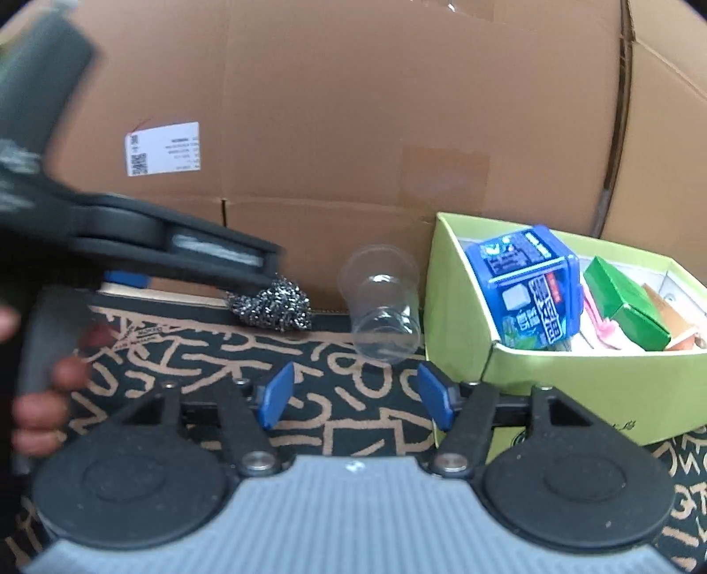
Of the point at (463, 151) and the point at (521, 479), the camera is closer to the point at (521, 479).
Measured in 3D, the distance from the point at (390, 76) to the point at (463, 151) is 68 millimeters.
From where the picture was taken, the point at (223, 58) is about 179 millimeters away.
The camera sees the point at (232, 175) at a depth of 220 millimeters.
The point at (390, 76) is at a depth of 177 millimeters.
The photo places the point at (118, 103) at a depth of 197 millimeters.
The camera sees the point at (348, 259) at a depth of 237 millimeters.
In the real scene, the point at (223, 58) and the point at (521, 479) are separated by 274 millimeters, point to point.
